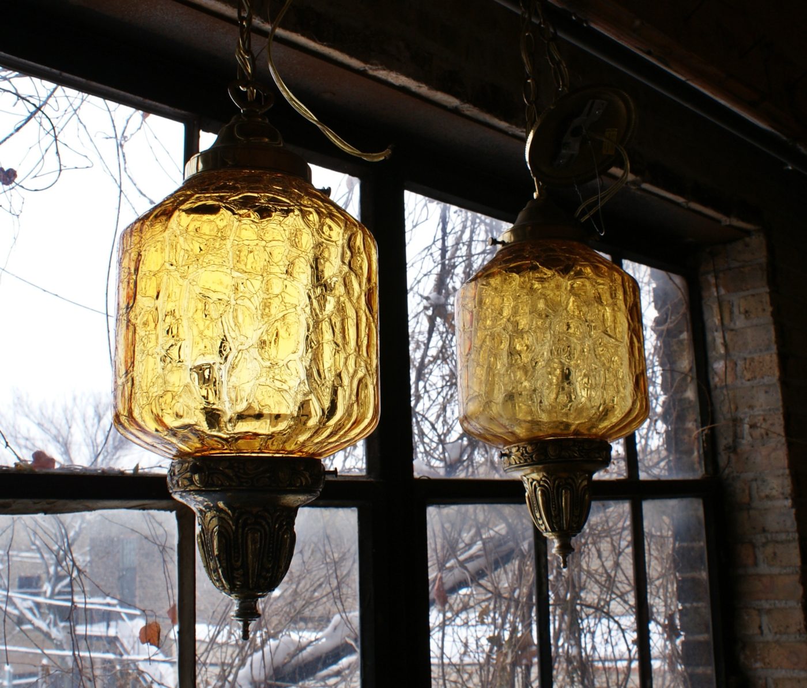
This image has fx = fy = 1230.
<question>Judging true size rather than image size, which is larger, the brass lamp cap at <248, 149> or the round mounting plate at <580, 135>? Reply in plain English.</question>
<answer>The round mounting plate is the larger one.</answer>
<question>Longest visible extent of the glass window pane at <434, 333>? Reply in plain English.</question>
<answer>44 centimeters, roughly.</answer>
<question>The glowing amber glass at <248, 322> width? Reply in plain English.</question>
<answer>That'd be about 23 centimeters.</answer>
<question>Before I do anything, I need to know how wide the decorative brass base at <245, 518> is. Reply in plain English.</question>
<answer>Around 15 centimeters across.</answer>
<question>What's the as-the-crow-flies distance from the decorative brass base at <245, 518> to the brass lamp cap at <248, 149>? Reply in plain English.</question>
<answer>~32 centimeters</answer>
<question>Is the brass lamp cap at <248, 149> or is the glass window pane at <434, 333> the farther one from the camera? Reply in plain English.</question>
<answer>It's the glass window pane.</answer>
